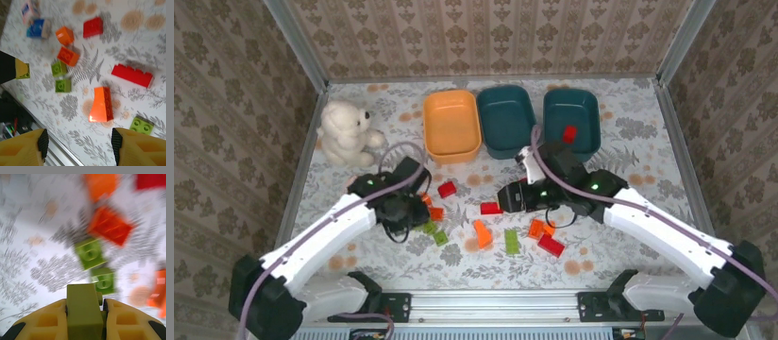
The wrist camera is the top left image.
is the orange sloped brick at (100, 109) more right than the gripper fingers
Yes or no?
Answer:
Yes
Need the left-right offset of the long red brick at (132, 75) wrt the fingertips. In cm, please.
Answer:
Right 8.7 centimeters
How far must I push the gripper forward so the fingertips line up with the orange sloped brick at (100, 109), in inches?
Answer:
5.2 inches
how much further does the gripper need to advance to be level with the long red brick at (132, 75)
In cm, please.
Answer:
13.2 centimeters
